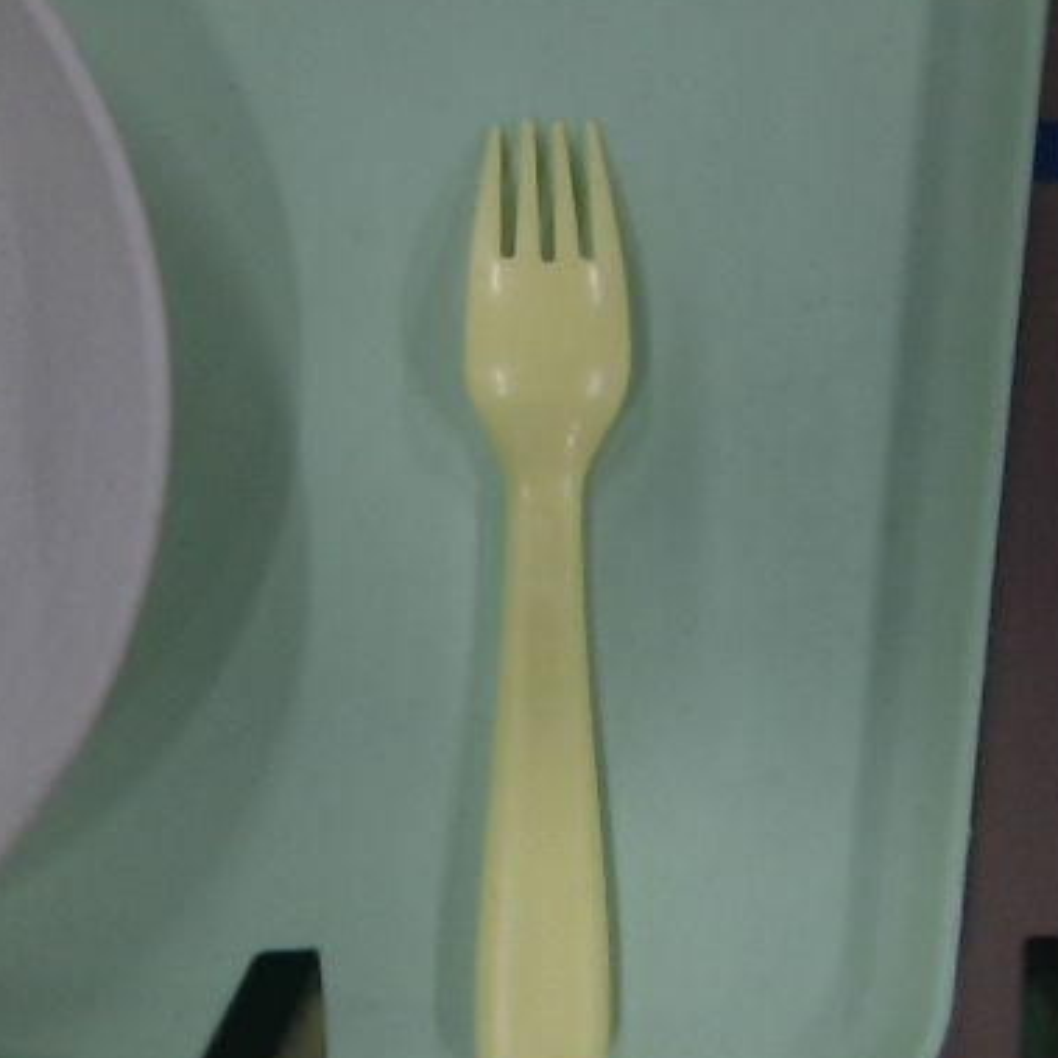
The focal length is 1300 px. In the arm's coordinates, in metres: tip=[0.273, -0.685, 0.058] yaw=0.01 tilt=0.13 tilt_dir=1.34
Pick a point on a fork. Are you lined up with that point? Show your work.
Fork: at (548, 339)
Going straight down, the gripper lands at: (637, 886)
Gap right in the image ≈ -0.012 m
Gap up in the image ≈ 0.087 m
Image right, in the arm's axes = (cos(yaw), sin(yaw)) = (cos(0.01), sin(0.01)) = (1.000, 0.010)
Image up, in the arm's axes = (-sin(yaw), cos(yaw)) = (-0.010, 1.000)
Move = gap right × image right + gap up × image up = -0.012 × (1.000, 0.010) + 0.087 × (-0.010, 1.000) = (-0.013, 0.087) m
Target = tip + move = (0.273, -0.685) + (-0.013, 0.087) = (0.260, -0.598) m
Distance to move = √((-0.013)² + 0.087²) = 0.088 m
Lined up (within 0.02 m)? 0.088 ≥ 0.02, so no
